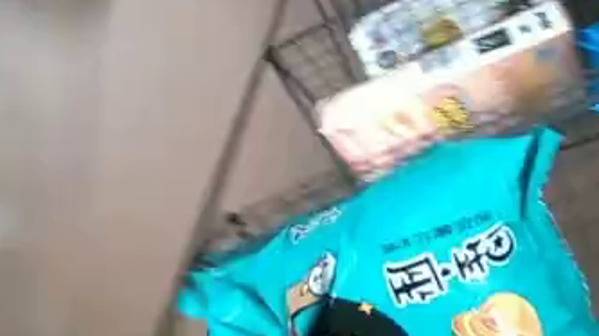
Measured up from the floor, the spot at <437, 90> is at 20 cm.
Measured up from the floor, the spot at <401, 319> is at 47 cm.
